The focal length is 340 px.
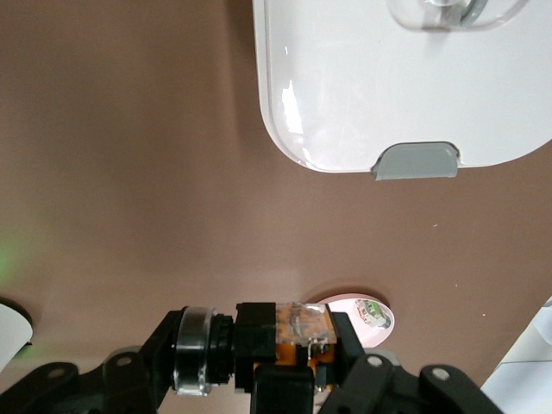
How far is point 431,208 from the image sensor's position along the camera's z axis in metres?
0.47

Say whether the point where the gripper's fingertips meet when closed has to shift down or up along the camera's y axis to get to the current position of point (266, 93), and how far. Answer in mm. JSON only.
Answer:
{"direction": "up", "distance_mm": 139}

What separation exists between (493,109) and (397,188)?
22.0 cm

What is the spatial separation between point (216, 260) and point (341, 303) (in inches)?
9.04

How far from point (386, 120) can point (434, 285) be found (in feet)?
1.45

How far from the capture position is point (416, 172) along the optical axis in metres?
0.25

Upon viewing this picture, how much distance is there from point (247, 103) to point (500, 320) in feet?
2.15

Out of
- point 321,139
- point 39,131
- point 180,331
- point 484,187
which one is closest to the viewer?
point 180,331

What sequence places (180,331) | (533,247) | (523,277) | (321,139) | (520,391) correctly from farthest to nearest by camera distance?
(520,391) → (523,277) → (533,247) → (321,139) → (180,331)

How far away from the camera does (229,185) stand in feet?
1.40

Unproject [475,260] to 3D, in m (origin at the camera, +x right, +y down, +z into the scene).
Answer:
(0.324, 0.081, 0.547)

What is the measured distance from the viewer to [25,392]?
0.314ft

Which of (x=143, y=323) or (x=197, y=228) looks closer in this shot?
(x=197, y=228)

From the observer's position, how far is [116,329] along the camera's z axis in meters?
0.60

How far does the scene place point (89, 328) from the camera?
589mm

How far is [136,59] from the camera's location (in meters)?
0.33

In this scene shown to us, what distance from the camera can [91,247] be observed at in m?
0.47

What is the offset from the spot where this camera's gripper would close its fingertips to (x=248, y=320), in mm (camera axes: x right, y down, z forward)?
(-2, -17, -27)

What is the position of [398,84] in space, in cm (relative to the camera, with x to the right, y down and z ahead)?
(7.8, -8.3, 21.7)

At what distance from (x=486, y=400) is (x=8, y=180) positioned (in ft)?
1.65

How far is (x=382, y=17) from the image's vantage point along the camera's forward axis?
19.4cm

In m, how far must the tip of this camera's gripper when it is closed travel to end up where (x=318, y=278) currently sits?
0.39

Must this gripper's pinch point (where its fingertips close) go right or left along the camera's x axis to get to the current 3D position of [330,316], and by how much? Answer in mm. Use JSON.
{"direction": "right", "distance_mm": 33}

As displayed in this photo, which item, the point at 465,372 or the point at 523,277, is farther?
the point at 465,372

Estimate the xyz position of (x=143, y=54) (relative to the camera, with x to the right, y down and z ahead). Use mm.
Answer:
(-134, -155, 329)

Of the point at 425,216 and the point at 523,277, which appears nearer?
the point at 425,216

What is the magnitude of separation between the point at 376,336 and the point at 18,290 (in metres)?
0.61
